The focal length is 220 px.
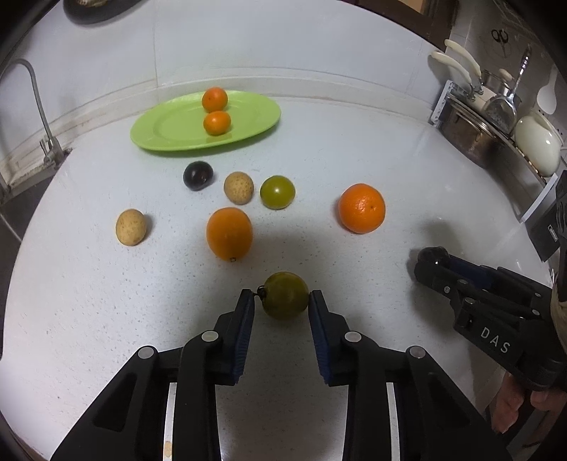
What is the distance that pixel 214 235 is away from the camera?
132 millimetres

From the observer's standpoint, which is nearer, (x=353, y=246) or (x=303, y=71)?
(x=353, y=246)

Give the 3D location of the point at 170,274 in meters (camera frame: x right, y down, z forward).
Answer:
(-0.077, 0.024, 0.137)

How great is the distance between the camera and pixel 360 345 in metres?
0.072

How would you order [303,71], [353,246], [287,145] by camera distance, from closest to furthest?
[353,246], [287,145], [303,71]

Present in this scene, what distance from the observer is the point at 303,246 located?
16.4cm

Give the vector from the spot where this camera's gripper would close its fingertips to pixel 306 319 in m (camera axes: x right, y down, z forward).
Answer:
(0.016, 0.015, 0.001)

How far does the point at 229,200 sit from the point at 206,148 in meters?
0.102

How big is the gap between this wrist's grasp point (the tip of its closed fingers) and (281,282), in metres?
0.021

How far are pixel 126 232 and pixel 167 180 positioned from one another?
0.082m

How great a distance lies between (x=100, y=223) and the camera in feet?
0.502

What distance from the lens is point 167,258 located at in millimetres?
144

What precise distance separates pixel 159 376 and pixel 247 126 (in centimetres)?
27.7

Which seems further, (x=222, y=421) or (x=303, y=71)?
(x=303, y=71)

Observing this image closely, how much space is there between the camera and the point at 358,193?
156 mm

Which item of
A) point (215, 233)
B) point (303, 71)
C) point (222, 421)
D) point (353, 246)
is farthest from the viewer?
point (303, 71)

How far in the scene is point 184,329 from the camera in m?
0.117

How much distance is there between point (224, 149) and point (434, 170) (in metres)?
0.326

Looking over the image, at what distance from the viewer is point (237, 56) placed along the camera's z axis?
0.946 ft

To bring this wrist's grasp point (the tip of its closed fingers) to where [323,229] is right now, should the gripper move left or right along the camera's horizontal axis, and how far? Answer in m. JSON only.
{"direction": "right", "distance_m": 0.035}

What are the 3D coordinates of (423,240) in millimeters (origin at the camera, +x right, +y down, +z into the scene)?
(142, 0, 184)

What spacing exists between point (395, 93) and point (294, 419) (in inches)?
25.10

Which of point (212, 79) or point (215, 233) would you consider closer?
point (215, 233)

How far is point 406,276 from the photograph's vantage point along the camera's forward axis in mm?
157

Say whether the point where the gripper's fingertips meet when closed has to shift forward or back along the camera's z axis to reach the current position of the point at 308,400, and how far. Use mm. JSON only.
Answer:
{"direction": "back", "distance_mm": 30}

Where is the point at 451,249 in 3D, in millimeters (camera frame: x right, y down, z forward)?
(185, 10, 183)

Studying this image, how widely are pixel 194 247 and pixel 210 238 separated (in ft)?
0.090
